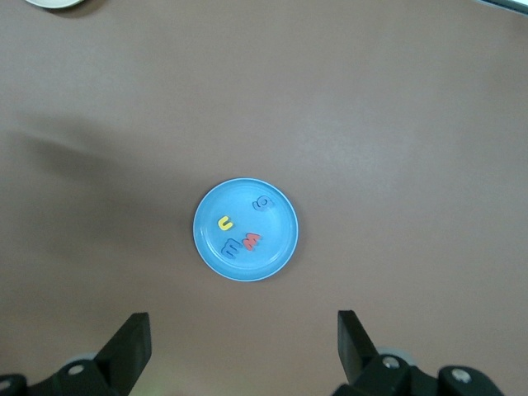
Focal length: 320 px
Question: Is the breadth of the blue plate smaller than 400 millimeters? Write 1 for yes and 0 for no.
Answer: 1

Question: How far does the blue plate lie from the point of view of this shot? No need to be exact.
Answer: About 618 millimeters

